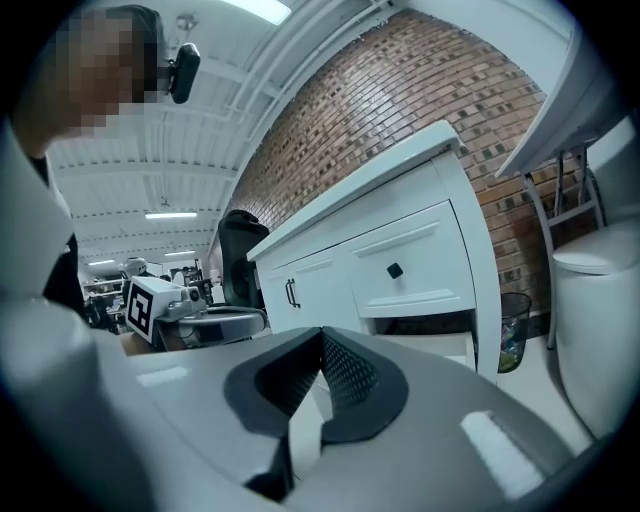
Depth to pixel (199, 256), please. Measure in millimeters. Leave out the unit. 4009
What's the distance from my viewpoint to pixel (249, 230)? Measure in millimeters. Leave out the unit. 1070
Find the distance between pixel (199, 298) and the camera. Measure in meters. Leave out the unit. 0.192
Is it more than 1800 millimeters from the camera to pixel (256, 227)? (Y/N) N
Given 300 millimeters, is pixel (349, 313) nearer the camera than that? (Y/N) N
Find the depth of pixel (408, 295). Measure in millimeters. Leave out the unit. 305
